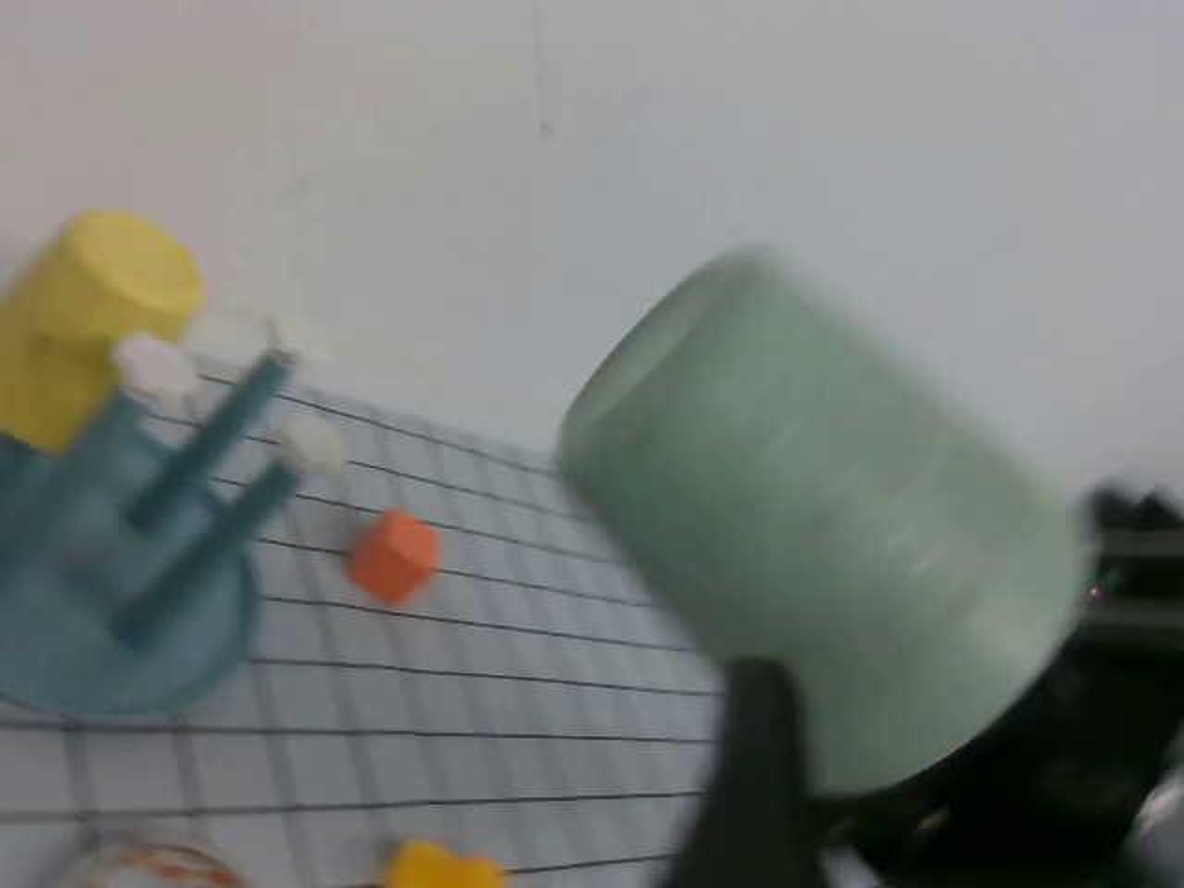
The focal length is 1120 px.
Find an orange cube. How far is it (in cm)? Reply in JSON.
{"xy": [393, 559], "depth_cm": 66.6}
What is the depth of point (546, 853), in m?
0.637
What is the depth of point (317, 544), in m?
0.671
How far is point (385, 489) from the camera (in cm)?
75.8
